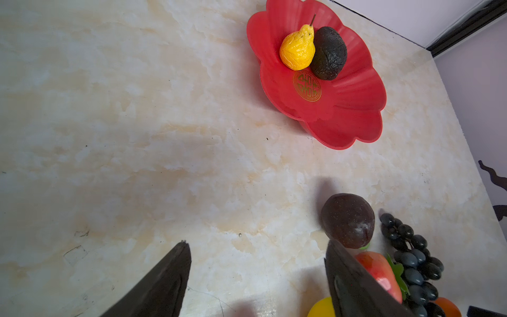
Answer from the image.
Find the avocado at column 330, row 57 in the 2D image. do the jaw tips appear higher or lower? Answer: lower
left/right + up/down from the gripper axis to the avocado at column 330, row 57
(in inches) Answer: right 4.7 inches and up 3.4 inches
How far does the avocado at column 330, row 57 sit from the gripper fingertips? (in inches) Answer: roughly 11.6 inches
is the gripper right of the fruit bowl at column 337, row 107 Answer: no
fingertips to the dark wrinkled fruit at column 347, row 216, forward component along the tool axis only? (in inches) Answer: roughly 3.5 inches
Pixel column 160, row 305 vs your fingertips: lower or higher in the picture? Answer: lower
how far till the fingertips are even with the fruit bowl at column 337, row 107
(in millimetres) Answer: roughly 256 millimetres
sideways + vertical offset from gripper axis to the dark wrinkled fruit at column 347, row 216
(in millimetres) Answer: right 105 millimetres and down 65 millimetres
